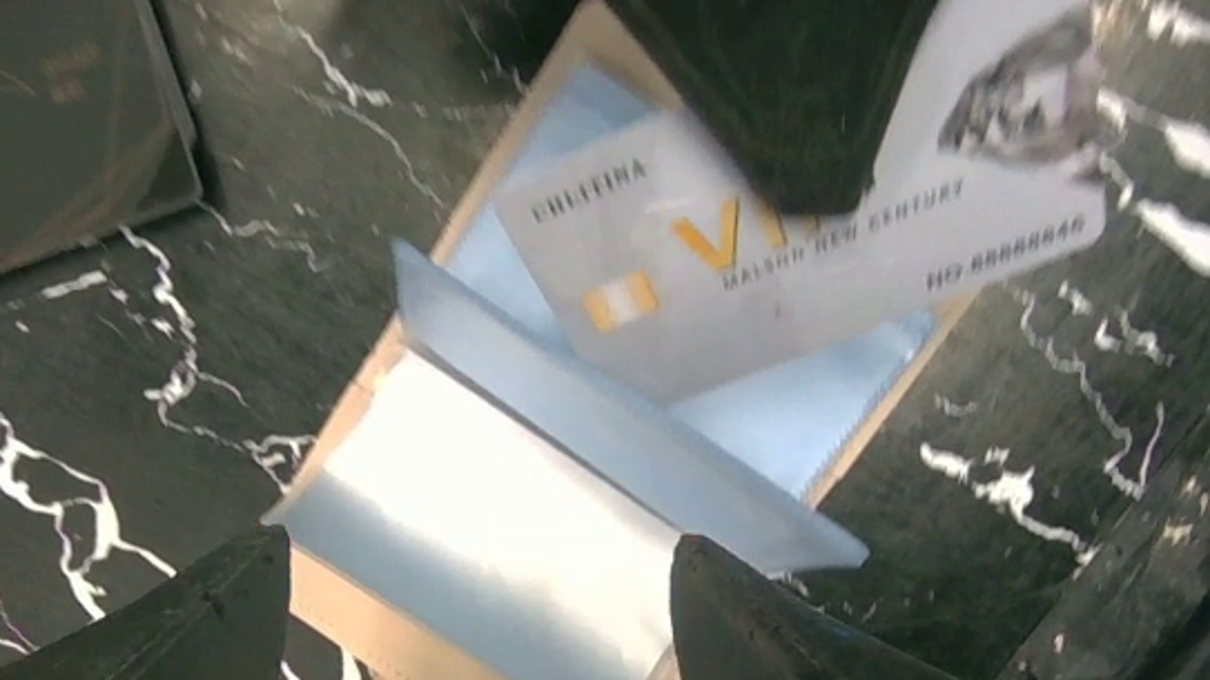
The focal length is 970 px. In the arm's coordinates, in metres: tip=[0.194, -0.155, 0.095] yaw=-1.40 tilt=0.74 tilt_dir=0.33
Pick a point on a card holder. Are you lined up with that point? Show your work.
Card holder: pixel (502, 484)
Spot straight below the gripper: (526, 465)
Gap right in the picture ≈ -0.006 m
Gap up in the picture ≈ -0.005 m
Picture right, in the arm's axes = (cos(yaw), sin(yaw)) = (cos(-1.40), sin(-1.40)) = (0.170, -0.985)
Picture up, in the arm's axes = (-sin(yaw), cos(yaw)) = (0.985, 0.170)
Move = gap right * picture right + gap up * picture up = -0.006 * (0.170, -0.985) + (-0.005) * (0.985, 0.170) = (-0.006, 0.005) m
New position = tip + move = (0.194, -0.155) + (-0.006, 0.005) = (0.188, -0.150) m
Length of the move = sqrt((-0.006)^2 + 0.005^2) = 0.008 m
Lined up (within 0.02 m)? 0.008 < 0.02, so yes
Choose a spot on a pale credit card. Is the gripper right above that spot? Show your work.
Pale credit card: pixel (698, 288)
Spot straight below the gripper: (526, 465)
Gap right in the picture ≈ 0.033 m
Gap up in the picture ≈ 0.040 m
Picture right, in the arm's axes = (cos(yaw), sin(yaw)) = (cos(-1.40), sin(-1.40)) = (0.170, -0.985)
Picture up, in the arm's axes = (-sin(yaw), cos(yaw)) = (0.985, 0.170)
Move = gap right * picture right + gap up * picture up = 0.033 * (0.170, -0.985) + 0.040 * (0.985, 0.170) = (0.045, -0.026) m
New position = tip + move = (0.194, -0.155) + (0.045, -0.026) = (0.239, -0.181) m
Length of the move = sqrt(0.045^2 + (-0.026)^2) = 0.052 m
Lined up (within 0.02 m)? 0.052 >= 0.02, so no
